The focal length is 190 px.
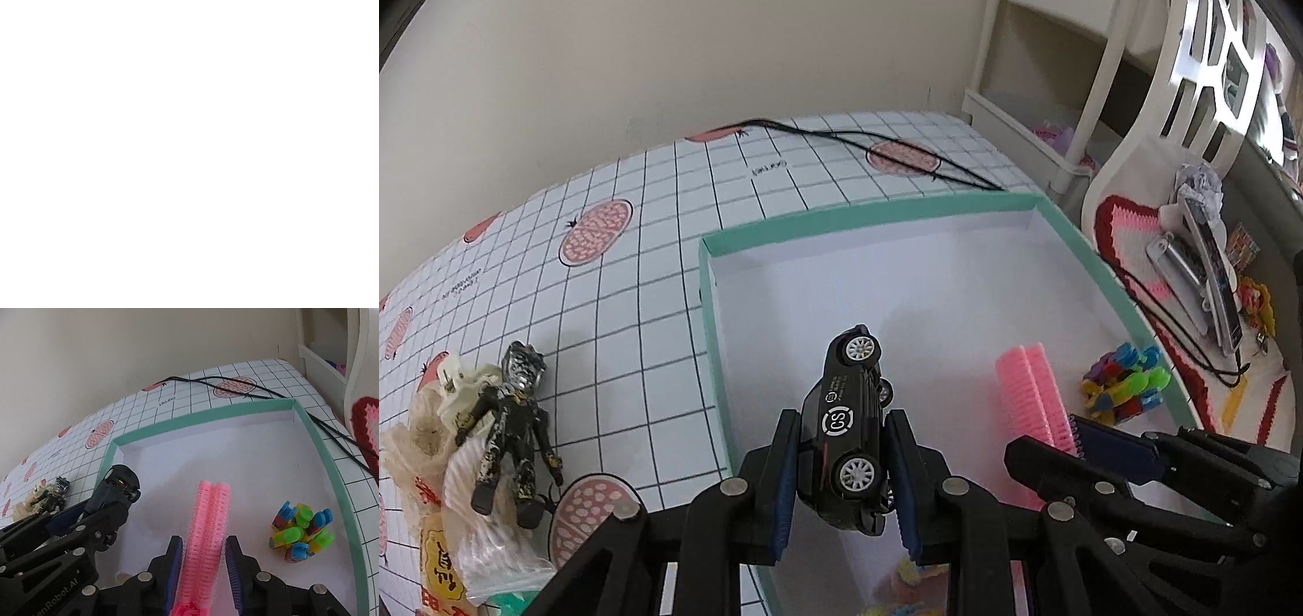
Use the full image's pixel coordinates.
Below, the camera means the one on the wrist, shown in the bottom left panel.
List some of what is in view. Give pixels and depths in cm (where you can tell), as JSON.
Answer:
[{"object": "black cable", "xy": [351, 442]}, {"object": "pink hair-roller clip", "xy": [206, 536], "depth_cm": 10.8}]

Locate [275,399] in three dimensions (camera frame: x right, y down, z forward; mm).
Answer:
(90, -71, 184)

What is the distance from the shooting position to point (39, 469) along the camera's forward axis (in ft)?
1.266

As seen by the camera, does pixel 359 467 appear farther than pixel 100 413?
No

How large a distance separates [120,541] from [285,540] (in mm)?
154

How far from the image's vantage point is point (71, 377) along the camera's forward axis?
422mm

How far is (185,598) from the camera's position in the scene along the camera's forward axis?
0.300 ft

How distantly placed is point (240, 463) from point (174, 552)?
114 mm

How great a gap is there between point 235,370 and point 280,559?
1.030 feet

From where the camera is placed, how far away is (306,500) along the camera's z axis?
0.441 ft

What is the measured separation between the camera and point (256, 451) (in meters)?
0.183

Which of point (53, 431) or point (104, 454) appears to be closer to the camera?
point (104, 454)

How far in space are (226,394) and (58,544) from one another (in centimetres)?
27.0

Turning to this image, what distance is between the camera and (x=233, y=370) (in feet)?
1.040

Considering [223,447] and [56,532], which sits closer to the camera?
[56,532]

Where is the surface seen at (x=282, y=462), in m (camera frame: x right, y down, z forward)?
(0.088, -0.002, 0.165)

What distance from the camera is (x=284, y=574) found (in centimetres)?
10.6

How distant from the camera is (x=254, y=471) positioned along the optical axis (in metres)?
0.170
